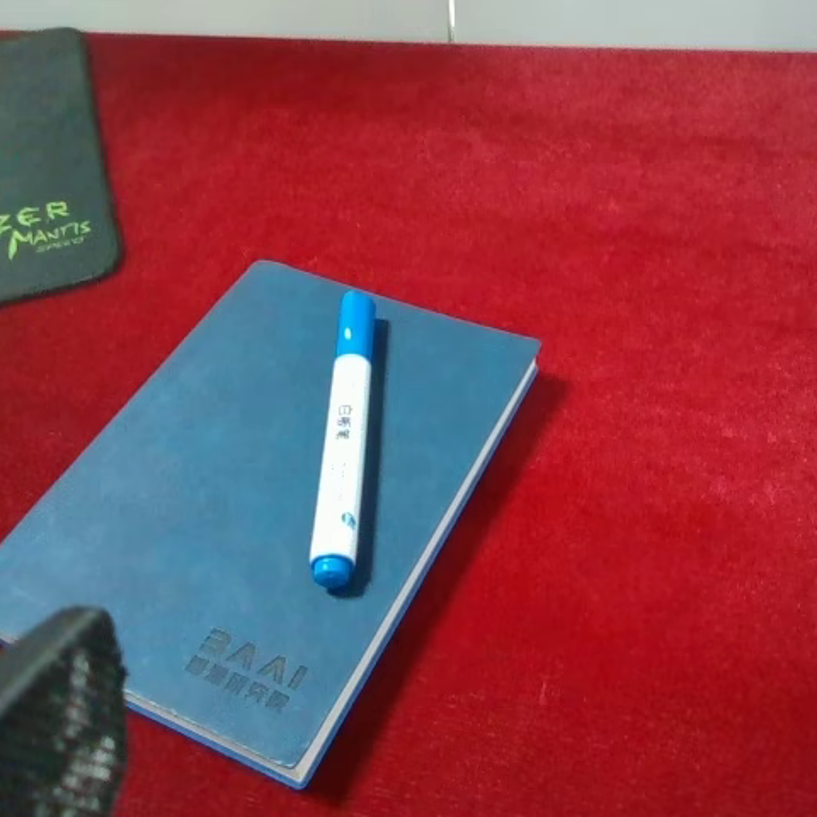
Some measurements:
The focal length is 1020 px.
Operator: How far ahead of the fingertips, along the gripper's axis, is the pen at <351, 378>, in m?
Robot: 0.304 metres
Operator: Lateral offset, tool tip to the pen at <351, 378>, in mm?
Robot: 57 millimetres left
